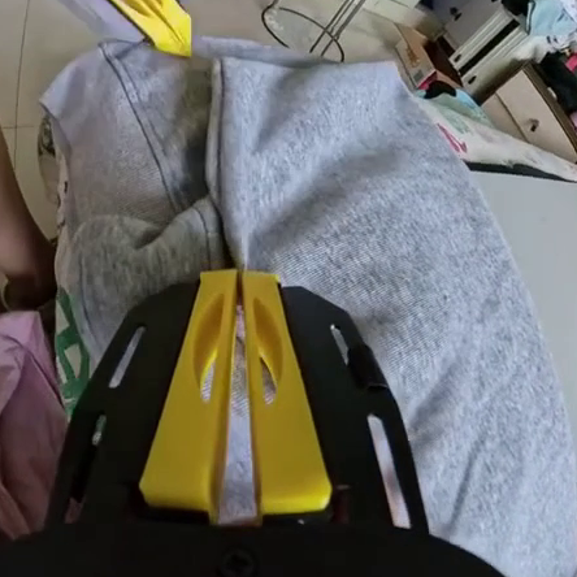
1. What's the range from the camera to pixel (146,53), in m? Tell me briefly.
0.20 metres from the camera.
2. Could you estimate how far pixel (519,56) is from the camera, in m? Tell me briefly.
1.43 metres from the camera.
3. Looking at this photo, what's the depth of pixel (430,17), in m? Tell me briefly.
Roughly 2.01 metres from the viewpoint.
4. From where this photo was taken, how far away is pixel (85,174), in m? Tell me briefly.
Somewhere near 0.17 metres.
5. Could you estimate how far pixel (500,60) is from the camera, in m? Tell me briefly.
Roughly 1.49 metres from the viewpoint.
